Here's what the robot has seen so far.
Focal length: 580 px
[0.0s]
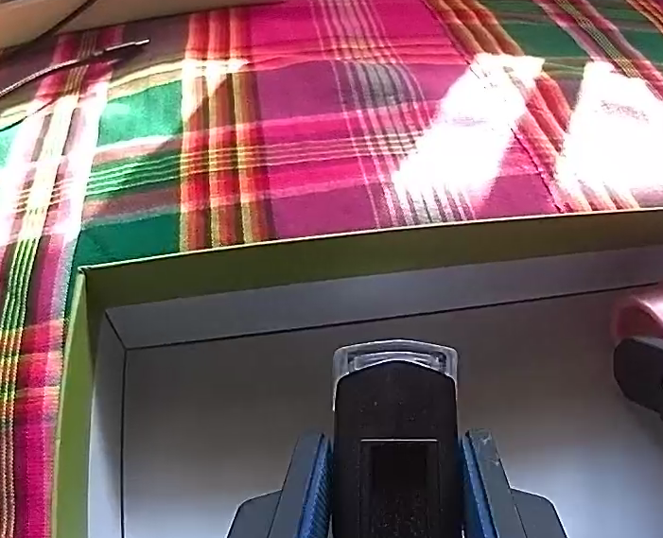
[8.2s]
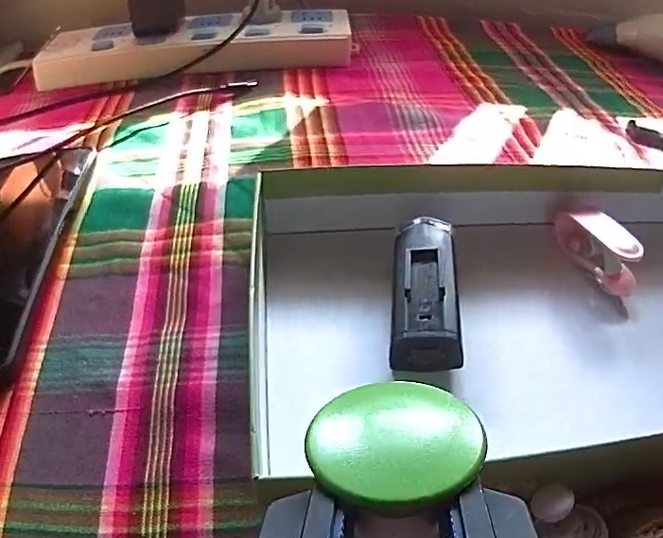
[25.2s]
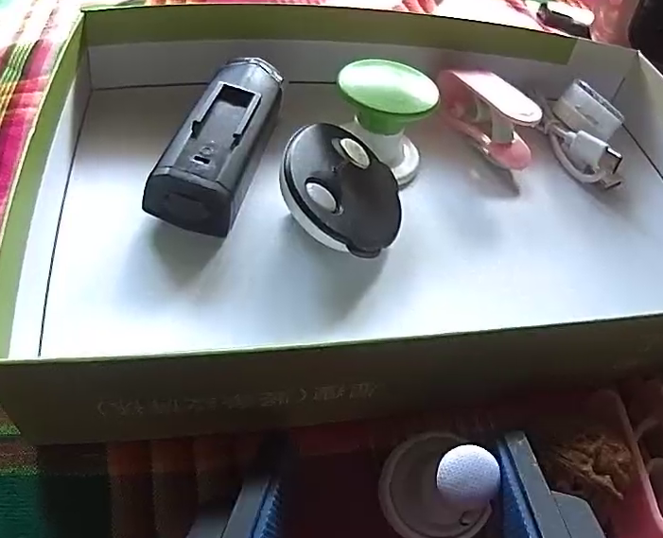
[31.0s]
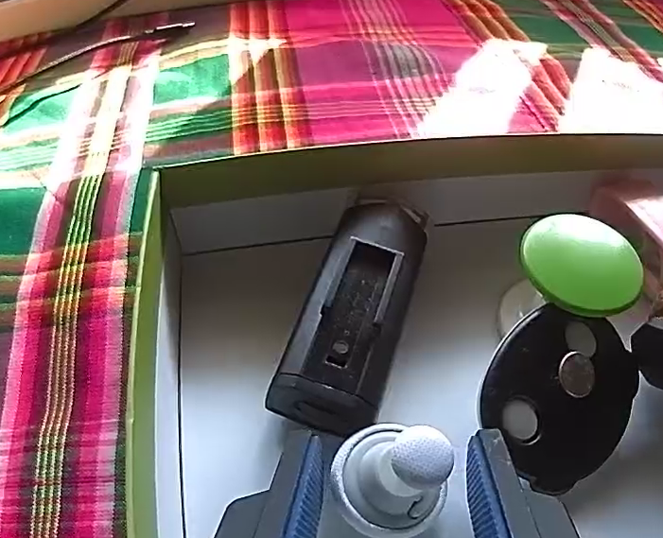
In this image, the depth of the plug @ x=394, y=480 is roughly 0.11 m.
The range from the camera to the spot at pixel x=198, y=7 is 0.31 m.
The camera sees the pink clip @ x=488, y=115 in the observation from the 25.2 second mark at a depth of 0.20 m.
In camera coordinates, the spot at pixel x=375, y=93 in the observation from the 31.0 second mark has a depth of 0.24 m.
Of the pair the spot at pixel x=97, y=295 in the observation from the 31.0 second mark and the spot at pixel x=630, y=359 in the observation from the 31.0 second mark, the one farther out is the spot at pixel x=97, y=295 in the observation from the 31.0 second mark.
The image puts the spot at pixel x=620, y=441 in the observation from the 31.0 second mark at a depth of 0.13 m.
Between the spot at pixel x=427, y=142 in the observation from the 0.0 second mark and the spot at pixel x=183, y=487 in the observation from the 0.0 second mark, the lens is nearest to the spot at pixel x=183, y=487 in the observation from the 0.0 second mark.
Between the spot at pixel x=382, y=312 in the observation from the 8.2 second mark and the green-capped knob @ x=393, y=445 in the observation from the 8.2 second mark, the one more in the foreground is the green-capped knob @ x=393, y=445 in the observation from the 8.2 second mark.
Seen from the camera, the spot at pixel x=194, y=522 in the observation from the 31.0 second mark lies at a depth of 0.12 m.
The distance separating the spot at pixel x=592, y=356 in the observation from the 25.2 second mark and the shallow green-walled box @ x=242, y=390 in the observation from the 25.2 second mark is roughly 0.08 m.
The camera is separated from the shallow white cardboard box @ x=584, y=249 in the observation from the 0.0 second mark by 0.15 m.
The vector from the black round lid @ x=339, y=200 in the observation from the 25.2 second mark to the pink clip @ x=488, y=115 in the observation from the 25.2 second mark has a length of 0.08 m.
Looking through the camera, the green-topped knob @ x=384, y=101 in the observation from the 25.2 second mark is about 0.17 m away.
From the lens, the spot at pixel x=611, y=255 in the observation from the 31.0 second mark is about 0.14 m away.
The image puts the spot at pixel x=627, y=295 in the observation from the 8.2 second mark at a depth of 0.23 m.
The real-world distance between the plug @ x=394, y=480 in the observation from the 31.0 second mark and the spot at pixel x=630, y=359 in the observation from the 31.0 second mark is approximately 0.07 m.
